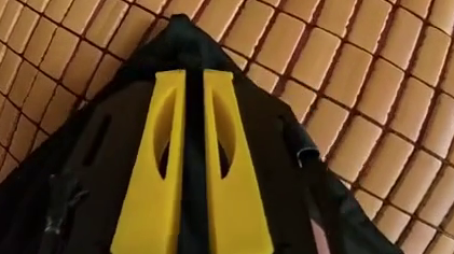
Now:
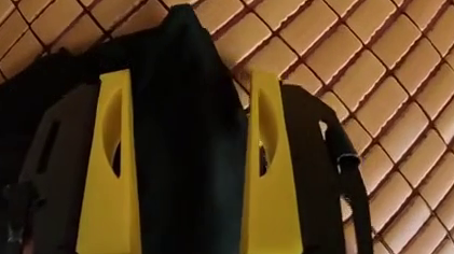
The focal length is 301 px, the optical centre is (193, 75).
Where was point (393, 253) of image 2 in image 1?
[440, 157]
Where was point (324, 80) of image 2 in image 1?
[305, 19]
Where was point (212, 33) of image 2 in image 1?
[192, 18]
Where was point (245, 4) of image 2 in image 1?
out of view
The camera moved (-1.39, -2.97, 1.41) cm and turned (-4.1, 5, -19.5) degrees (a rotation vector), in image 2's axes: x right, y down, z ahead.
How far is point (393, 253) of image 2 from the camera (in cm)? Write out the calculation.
In image 1: (440, 157)
Lens distortion: too large to triangulate
Estimated depth ≈ 15.8 cm
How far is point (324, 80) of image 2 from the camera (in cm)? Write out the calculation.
In image 1: (305, 19)
Lens distortion: too large to triangulate
Estimated depth ≈ 18.1 cm
